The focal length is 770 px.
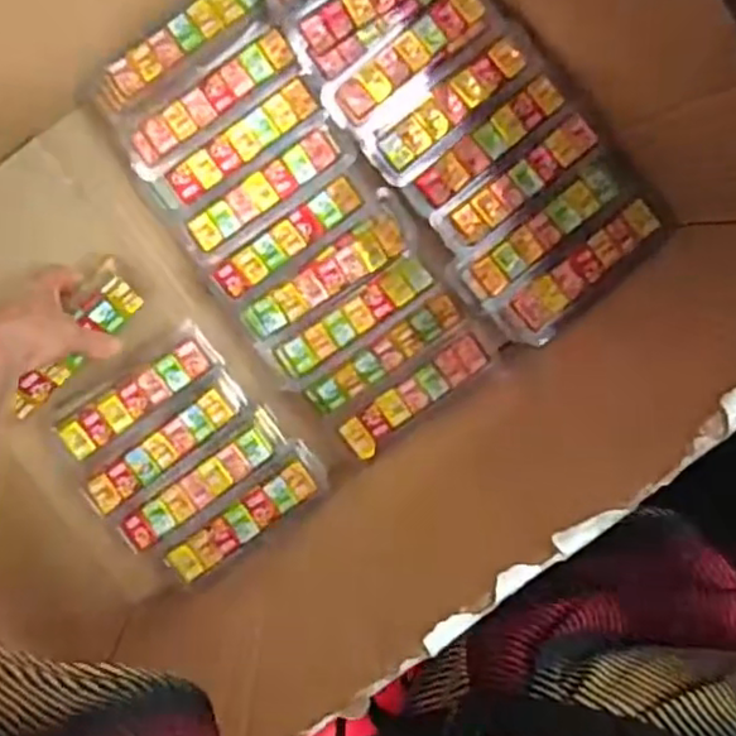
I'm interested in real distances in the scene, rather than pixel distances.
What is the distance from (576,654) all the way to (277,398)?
31.6 centimetres

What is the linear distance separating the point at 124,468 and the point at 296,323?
0.164 m

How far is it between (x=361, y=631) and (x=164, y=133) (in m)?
0.355

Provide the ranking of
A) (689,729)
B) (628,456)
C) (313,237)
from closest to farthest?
(689,729), (628,456), (313,237)

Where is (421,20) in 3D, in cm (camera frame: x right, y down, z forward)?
(3.8, -24.8, 53.1)

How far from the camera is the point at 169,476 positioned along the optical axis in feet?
1.871

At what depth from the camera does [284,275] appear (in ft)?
1.855

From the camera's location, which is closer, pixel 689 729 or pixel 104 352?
pixel 689 729

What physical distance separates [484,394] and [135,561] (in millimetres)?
338

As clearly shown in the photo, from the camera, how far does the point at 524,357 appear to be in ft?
1.835

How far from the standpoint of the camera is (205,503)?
57.3cm

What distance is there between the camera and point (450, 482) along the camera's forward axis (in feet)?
1.652

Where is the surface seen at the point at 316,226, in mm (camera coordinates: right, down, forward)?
(-38, -104, 556)

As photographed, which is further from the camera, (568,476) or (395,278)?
(395,278)

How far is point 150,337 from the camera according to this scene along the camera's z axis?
1.945ft

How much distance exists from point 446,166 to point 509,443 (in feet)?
0.661

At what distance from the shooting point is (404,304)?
56.3 centimetres

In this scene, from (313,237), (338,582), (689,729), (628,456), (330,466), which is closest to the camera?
(689,729)

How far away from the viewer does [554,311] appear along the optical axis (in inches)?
22.29

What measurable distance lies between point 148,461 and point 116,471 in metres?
0.024

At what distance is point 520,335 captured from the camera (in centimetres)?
57.3

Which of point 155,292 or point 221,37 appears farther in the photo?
point 155,292

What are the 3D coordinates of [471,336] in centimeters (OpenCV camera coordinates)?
(7.5, -2.4, 56.9)
